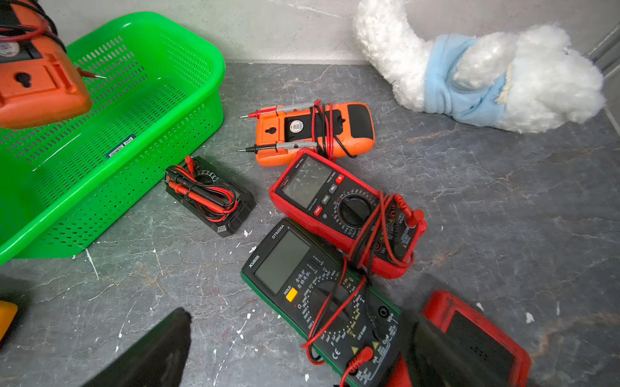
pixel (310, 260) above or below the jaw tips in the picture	Above.
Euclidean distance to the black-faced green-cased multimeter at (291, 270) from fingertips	15 cm.
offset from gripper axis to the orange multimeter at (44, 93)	Left by 26 cm, then up by 8 cm.
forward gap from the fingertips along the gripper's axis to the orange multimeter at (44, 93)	18 cm.
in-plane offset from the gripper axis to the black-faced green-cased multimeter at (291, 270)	Left by 1 cm, then down by 9 cm.
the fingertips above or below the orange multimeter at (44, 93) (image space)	Below.
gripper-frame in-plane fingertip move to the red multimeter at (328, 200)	Right by 3 cm, then down by 3 cm.
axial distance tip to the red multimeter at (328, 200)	16 cm.
